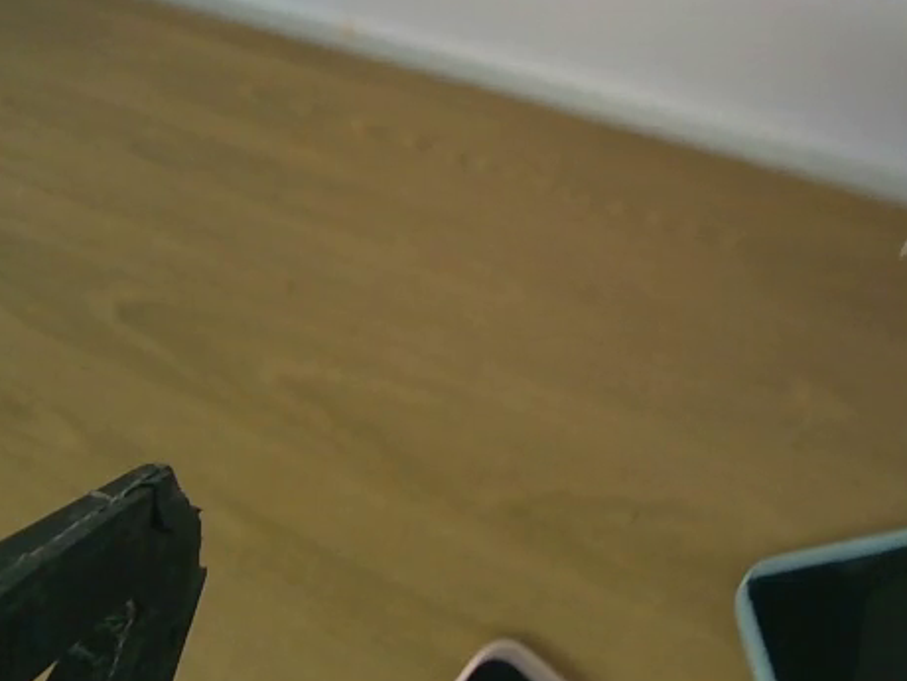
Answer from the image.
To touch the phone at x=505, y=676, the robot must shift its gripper 1 in to the left, 8 in down and 5 in forward.
